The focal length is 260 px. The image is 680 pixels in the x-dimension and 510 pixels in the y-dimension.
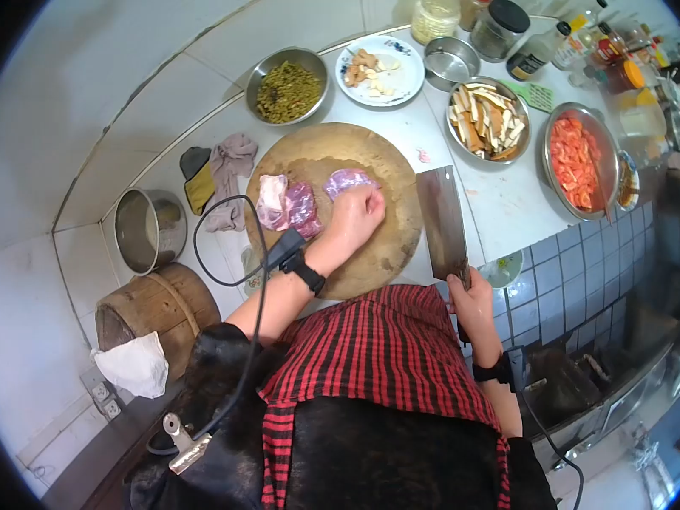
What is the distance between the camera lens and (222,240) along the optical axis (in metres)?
0.641

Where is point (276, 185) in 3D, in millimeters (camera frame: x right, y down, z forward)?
(-127, -136, 495)

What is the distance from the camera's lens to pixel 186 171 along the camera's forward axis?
0.591 metres

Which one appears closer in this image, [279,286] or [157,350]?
[279,286]

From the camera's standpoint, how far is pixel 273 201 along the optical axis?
19.28 inches

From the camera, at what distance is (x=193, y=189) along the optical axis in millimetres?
583

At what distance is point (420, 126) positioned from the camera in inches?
19.61

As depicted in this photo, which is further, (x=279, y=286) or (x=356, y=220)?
(x=356, y=220)

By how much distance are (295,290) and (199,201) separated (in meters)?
0.436

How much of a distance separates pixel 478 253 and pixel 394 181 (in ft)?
0.844

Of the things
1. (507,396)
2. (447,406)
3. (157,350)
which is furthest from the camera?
(157,350)

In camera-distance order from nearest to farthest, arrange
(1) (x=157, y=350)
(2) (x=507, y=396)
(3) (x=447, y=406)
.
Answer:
1. (3) (x=447, y=406)
2. (2) (x=507, y=396)
3. (1) (x=157, y=350)

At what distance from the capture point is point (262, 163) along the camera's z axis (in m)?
0.518

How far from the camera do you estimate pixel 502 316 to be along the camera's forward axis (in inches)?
53.13

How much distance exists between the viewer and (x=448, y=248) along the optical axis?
1.352 feet

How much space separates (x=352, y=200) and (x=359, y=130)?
18.2cm

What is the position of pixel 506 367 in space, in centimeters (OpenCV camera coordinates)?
(24.3, 16.7, 30.2)

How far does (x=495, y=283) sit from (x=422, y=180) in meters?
0.869

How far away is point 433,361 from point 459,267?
184 mm

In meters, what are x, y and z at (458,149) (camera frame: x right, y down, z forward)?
(0.252, -0.230, 0.489)

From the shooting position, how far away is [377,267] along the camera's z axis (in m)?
0.521

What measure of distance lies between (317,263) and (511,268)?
102.8cm
